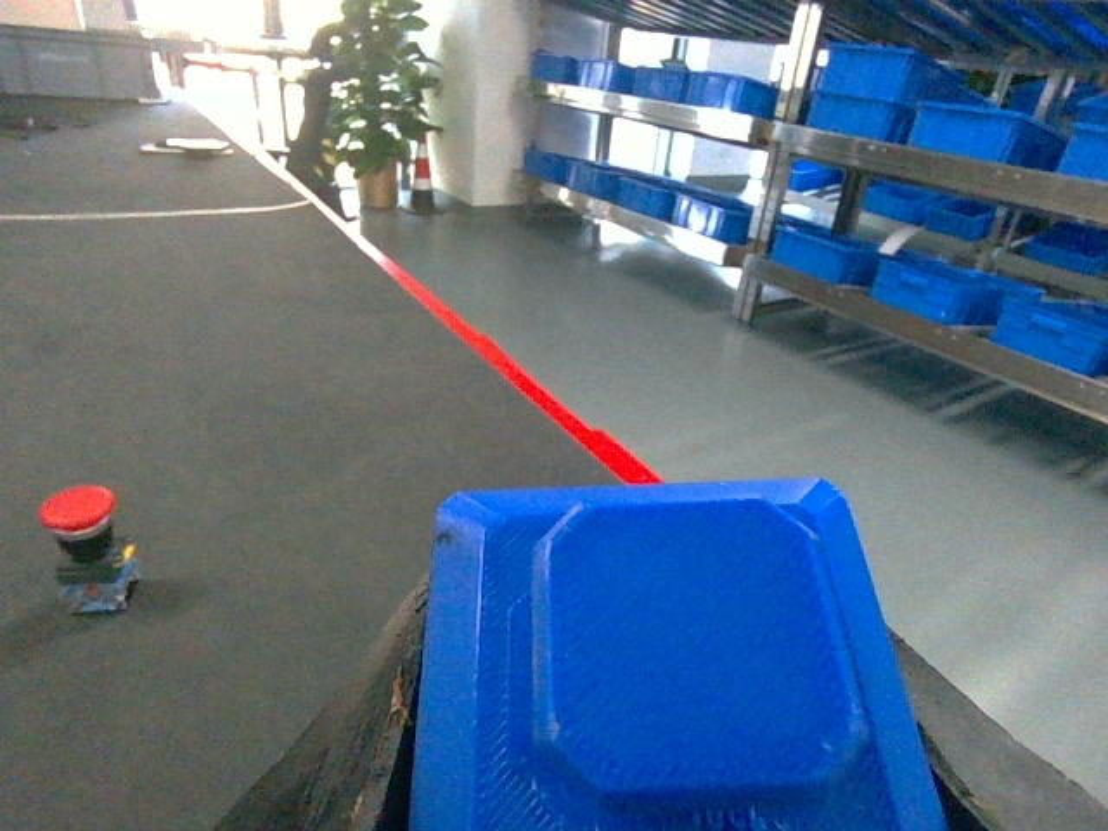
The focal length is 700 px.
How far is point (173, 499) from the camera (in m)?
0.56
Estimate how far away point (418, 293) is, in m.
1.02
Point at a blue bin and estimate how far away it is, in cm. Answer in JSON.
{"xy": [598, 613], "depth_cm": 6.5}
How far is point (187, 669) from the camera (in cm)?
41.3
